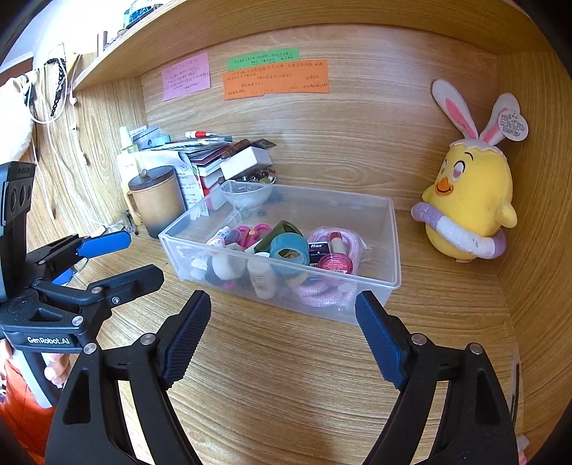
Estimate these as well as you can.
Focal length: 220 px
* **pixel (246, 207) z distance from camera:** 0.373 meters.
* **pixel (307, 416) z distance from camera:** 0.138 meters.
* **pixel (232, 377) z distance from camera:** 0.172 meters.
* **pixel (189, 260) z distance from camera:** 0.242 meters.
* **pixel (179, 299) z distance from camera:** 0.252 meters.
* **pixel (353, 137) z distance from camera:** 0.343 meters.
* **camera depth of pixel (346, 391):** 0.153 meters.
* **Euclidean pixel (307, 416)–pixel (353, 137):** 0.396 meters.
